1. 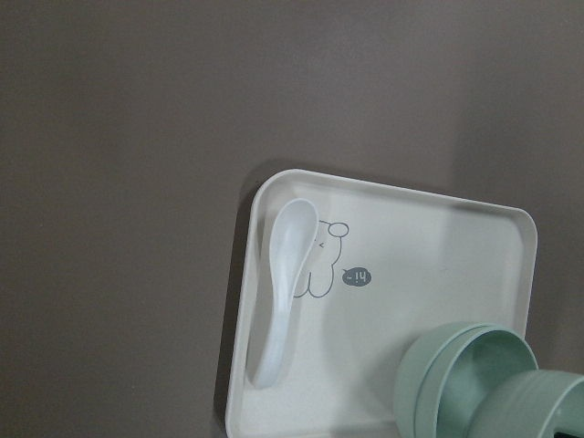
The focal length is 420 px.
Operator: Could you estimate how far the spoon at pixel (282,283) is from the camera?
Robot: The spoon at pixel (282,283) appears at a camera distance of 31.5 centimetres.
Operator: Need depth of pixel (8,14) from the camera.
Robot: In camera coordinates, pixel (8,14) has a depth of 24.8 centimetres.
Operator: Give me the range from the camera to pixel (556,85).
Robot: Relative to the camera, pixel (556,85) sits at a depth of 44.6 centimetres.
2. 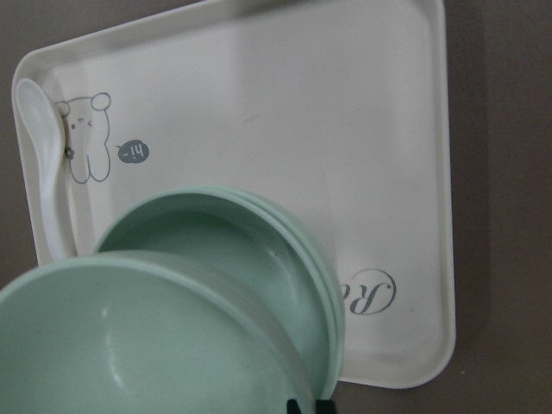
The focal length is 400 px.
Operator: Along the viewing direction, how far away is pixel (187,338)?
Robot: The image puts pixel (187,338) at a depth of 17.8 centimetres.
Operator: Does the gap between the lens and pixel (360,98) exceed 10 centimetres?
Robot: yes
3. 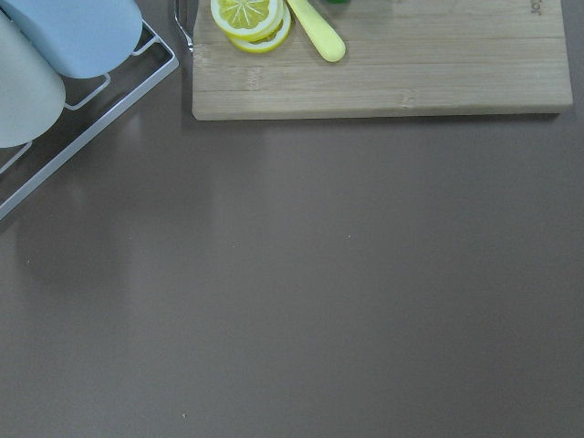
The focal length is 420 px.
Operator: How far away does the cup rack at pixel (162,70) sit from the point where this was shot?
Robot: Seen from the camera, the cup rack at pixel (162,70) lies at a depth of 38.0 centimetres.
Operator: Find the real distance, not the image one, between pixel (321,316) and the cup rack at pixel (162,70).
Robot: Measured point to point, pixel (321,316) and the cup rack at pixel (162,70) are 25.9 centimetres apart.
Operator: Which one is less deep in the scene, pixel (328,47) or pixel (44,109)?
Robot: In the depth comparison of pixel (328,47) and pixel (44,109), the closer one is pixel (44,109).
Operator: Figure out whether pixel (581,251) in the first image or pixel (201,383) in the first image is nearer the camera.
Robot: Out of pixel (201,383) in the first image and pixel (581,251) in the first image, closest to the camera is pixel (201,383) in the first image.
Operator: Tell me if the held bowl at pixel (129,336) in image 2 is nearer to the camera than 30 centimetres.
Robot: yes
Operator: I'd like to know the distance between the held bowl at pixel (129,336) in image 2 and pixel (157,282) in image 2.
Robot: The 3D distance between the held bowl at pixel (129,336) in image 2 and pixel (157,282) in image 2 comes to 3.4 centimetres.
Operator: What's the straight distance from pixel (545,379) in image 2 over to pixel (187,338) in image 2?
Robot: As the crow flies, pixel (545,379) in image 2 to pixel (187,338) in image 2 is 17.6 centimetres.
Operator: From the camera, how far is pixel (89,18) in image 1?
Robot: The camera sees pixel (89,18) in image 1 at a depth of 26.5 centimetres.
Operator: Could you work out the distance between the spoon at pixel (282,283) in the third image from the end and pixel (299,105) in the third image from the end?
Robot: Going straight from the spoon at pixel (282,283) in the third image from the end to pixel (299,105) in the third image from the end covers 13.8 centimetres.
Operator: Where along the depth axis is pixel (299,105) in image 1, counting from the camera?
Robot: The camera sees pixel (299,105) in image 1 at a depth of 32.8 centimetres.
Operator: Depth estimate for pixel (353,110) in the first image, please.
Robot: Seen from the camera, pixel (353,110) in the first image lies at a depth of 34.7 centimetres.
